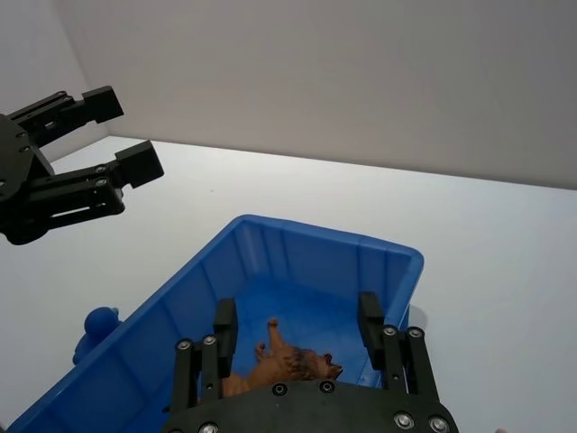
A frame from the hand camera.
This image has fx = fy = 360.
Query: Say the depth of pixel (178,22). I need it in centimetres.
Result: 57.9 centimetres.
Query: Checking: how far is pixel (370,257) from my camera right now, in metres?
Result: 0.289 metres.
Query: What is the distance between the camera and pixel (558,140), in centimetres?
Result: 40.6 centimetres.
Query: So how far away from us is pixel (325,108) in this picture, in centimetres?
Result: 53.8 centimetres.
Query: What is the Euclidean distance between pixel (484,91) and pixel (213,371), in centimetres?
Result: 43.9 centimetres.
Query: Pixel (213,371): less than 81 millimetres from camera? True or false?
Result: False.
